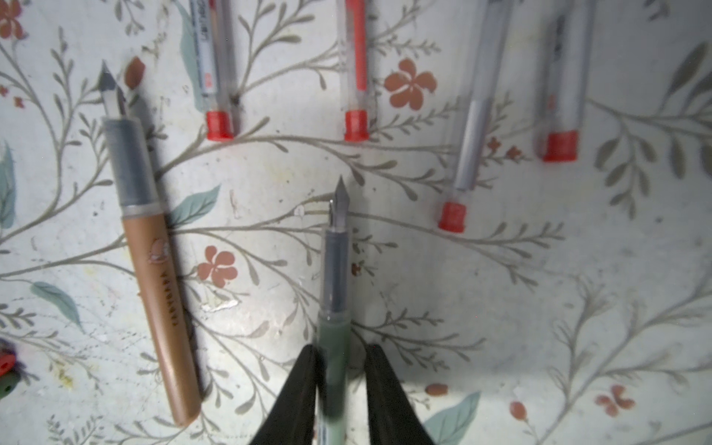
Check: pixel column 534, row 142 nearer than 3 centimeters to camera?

Nope

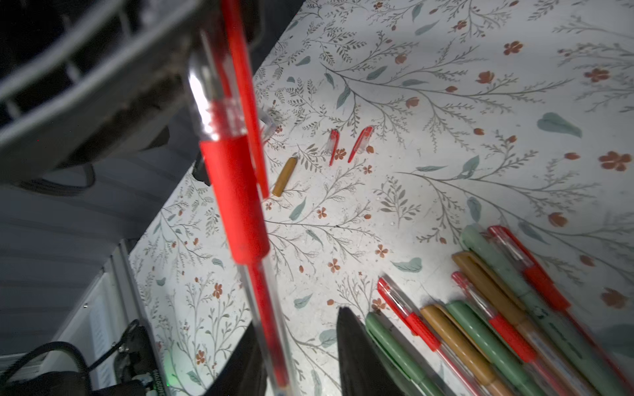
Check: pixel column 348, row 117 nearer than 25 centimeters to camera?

Nope

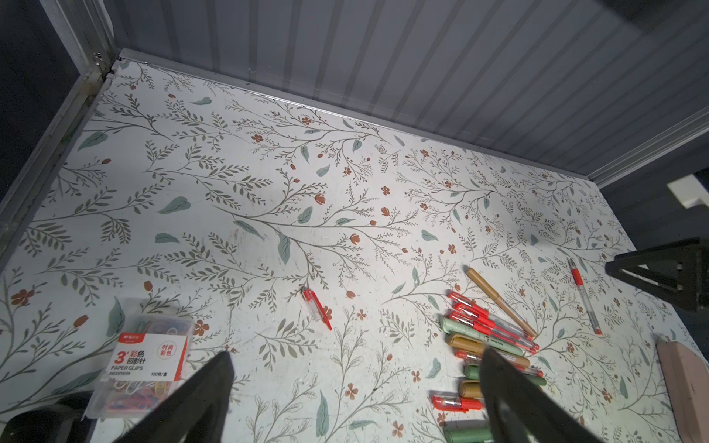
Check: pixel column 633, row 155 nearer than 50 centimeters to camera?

Nope

